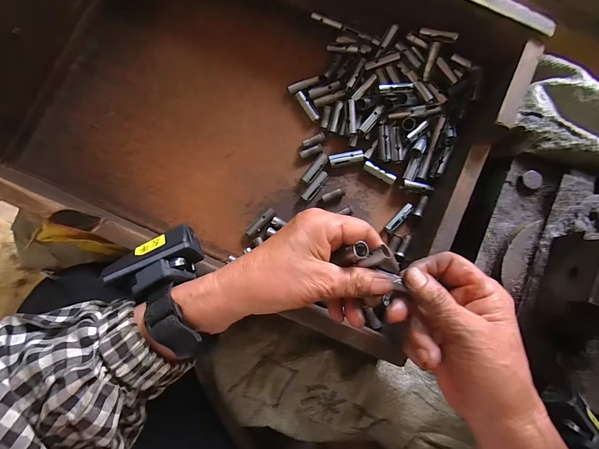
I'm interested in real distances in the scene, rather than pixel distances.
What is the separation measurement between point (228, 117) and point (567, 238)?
0.346 m

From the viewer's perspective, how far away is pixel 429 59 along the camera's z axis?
0.315m

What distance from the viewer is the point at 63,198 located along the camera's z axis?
0.308m

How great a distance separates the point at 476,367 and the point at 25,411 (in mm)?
292

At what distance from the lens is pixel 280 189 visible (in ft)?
1.102

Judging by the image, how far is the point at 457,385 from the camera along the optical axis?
0.697 ft

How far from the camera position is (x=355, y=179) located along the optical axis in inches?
13.42

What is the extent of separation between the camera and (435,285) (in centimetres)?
22.5

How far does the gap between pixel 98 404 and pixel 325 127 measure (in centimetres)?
30.6

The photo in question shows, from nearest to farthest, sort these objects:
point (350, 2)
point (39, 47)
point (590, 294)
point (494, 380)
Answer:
point (494, 380)
point (590, 294)
point (39, 47)
point (350, 2)

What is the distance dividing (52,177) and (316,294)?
31.6cm

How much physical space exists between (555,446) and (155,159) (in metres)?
0.409

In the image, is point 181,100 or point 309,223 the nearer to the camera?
point 309,223

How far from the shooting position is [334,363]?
31.7cm

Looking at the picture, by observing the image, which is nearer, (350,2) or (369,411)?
(369,411)

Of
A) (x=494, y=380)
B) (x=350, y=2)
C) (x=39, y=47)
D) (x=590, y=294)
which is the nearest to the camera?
(x=494, y=380)

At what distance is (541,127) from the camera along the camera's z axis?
29.7 cm

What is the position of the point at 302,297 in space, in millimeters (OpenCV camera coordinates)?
(2, 50, 209)

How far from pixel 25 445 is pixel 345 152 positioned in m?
0.338

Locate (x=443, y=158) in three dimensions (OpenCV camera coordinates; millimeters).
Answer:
(152, -69, 321)

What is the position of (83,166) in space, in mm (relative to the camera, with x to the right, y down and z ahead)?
(-234, -63, 330)

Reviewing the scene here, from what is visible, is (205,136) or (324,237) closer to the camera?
(324,237)

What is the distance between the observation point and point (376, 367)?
31.5 centimetres
